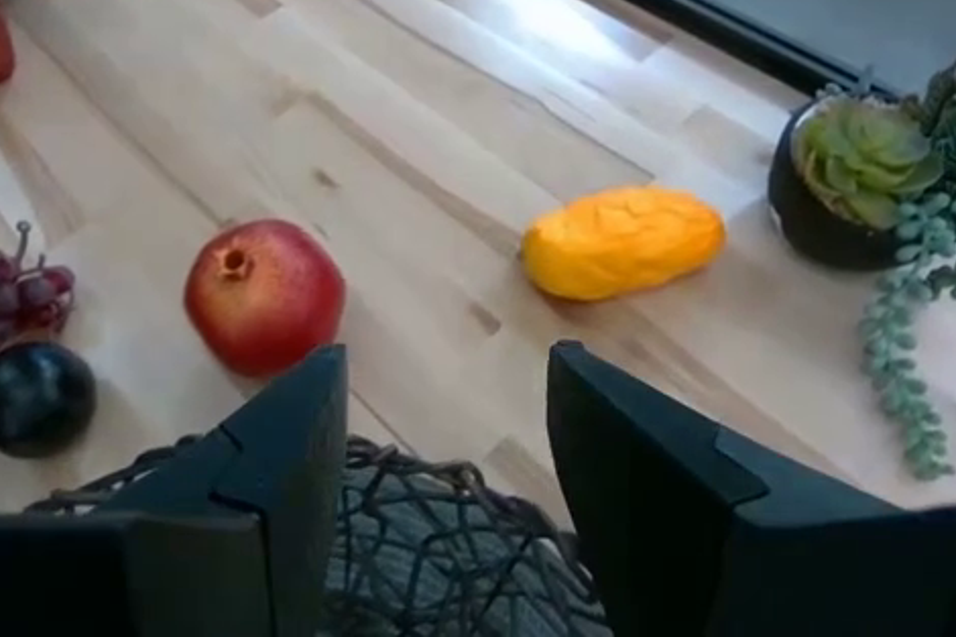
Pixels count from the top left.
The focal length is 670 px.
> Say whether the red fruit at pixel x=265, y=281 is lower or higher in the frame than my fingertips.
higher
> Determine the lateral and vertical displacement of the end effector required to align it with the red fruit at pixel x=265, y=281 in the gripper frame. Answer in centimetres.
7.4 to the left; 5.8 down
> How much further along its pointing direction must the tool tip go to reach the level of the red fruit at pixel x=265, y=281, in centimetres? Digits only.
19.3
